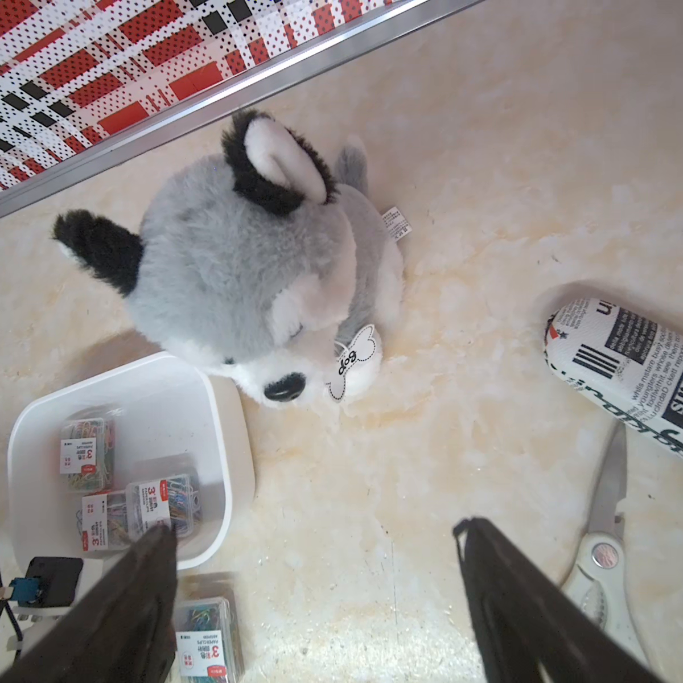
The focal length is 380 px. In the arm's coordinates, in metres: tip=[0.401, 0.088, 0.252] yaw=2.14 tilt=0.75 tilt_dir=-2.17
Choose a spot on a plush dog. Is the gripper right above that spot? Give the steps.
Plush dog: at (260, 268)
Going straight down, the gripper lands at: (414, 465)
Gap right in the picture ≈ -0.035 m
Gap up in the picture ≈ 0.084 m
Picture right, in the arm's axes = (cos(yaw), sin(yaw)) = (cos(2.14), sin(2.14)) = (-0.539, 0.842)
Picture up, in the arm's axes = (-sin(yaw), cos(yaw)) = (-0.842, -0.539)
Move = gap right × picture right + gap up × picture up = -0.035 × (-0.539, 0.842) + 0.084 × (-0.842, -0.539) = (-0.052, -0.075) m
Target = tip + move = (0.401, 0.088) + (-0.052, -0.075) = (0.349, 0.013) m
Length of the move = √((-0.052)² + (-0.075)²) = 0.091 m
Lined up (within 0.02 m)? 0.091 ≥ 0.02, so no
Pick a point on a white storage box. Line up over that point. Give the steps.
White storage box: at (176, 408)
Going straight down, the gripper lands at: (414, 465)
Gap right in the picture ≈ -0.239 m
Gap up in the picture ≈ 0.042 m
Picture right, in the arm's axes = (cos(yaw), sin(yaw)) = (cos(2.14), sin(2.14)) = (-0.539, 0.842)
Picture up, in the arm's axes = (-sin(yaw), cos(yaw)) = (-0.842, -0.539)
Move = gap right × picture right + gap up × picture up = -0.239 × (-0.539, 0.842) + 0.042 × (-0.842, -0.539) = (0.093, -0.224) m
Target = tip + move = (0.401, 0.088) + (0.093, -0.224) = (0.494, -0.136) m
Length of the move = √(0.093² + (-0.224)²) = 0.243 m
Lined up before moving (within 0.02 m)? 0.243 ≥ 0.02, so no
